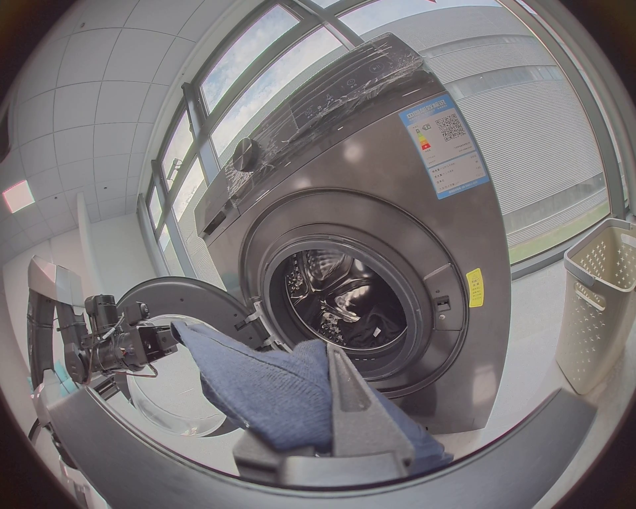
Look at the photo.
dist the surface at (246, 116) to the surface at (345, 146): 147 centimeters
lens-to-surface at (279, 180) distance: 25 centimeters
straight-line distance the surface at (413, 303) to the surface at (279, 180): 27 centimeters
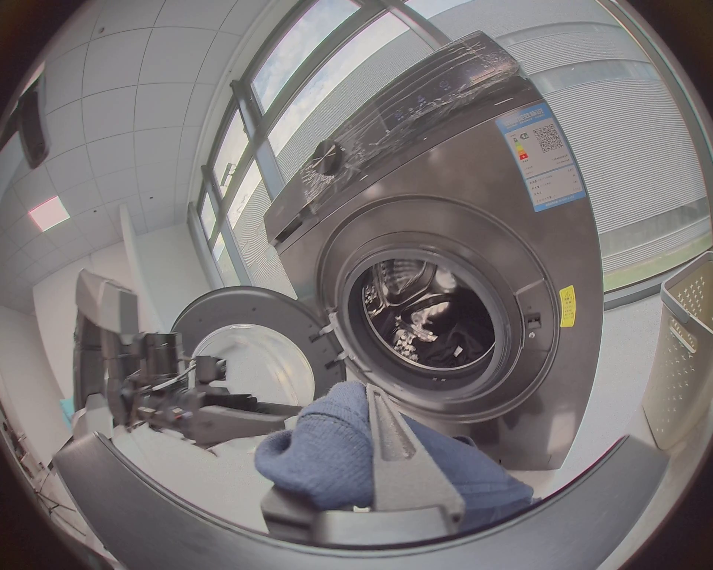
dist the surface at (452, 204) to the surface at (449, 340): 31 centimeters
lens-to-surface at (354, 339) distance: 43 centimeters
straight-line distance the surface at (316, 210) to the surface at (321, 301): 21 centimeters
